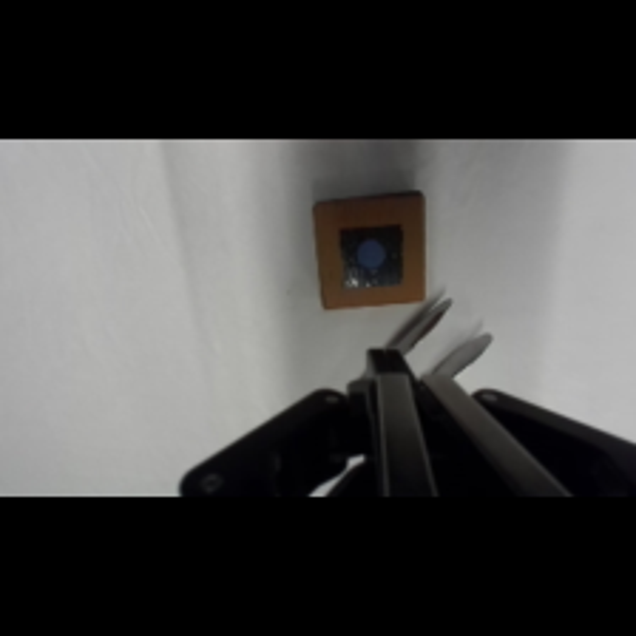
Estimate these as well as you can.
the point at <452, 166> depth from viewpoint ... 29 cm
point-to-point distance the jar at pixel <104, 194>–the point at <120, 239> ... not found
block (x, y) ... <370, 251>
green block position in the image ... not visible
